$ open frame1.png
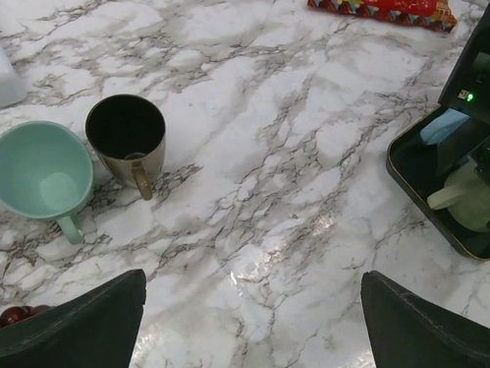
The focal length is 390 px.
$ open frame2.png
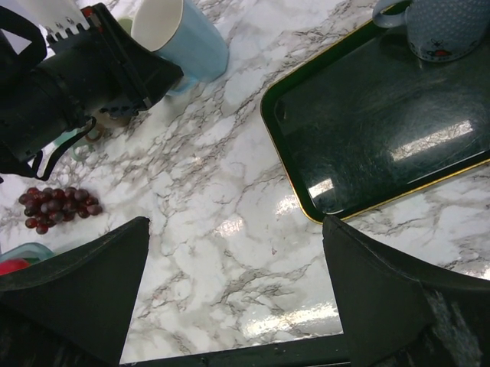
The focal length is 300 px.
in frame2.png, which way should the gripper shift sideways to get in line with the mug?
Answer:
left
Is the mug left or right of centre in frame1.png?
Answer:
left
